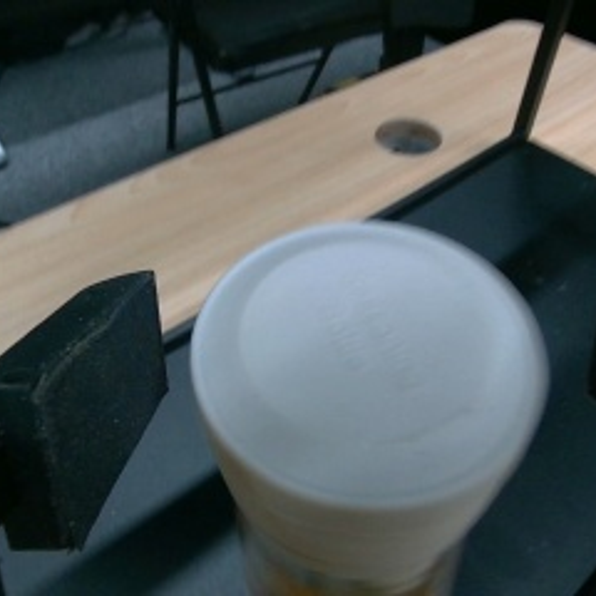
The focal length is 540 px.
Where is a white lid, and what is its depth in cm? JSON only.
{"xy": [368, 366], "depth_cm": 8.2}
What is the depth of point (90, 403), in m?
0.075
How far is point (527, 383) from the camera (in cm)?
8.2
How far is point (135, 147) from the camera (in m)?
1.486
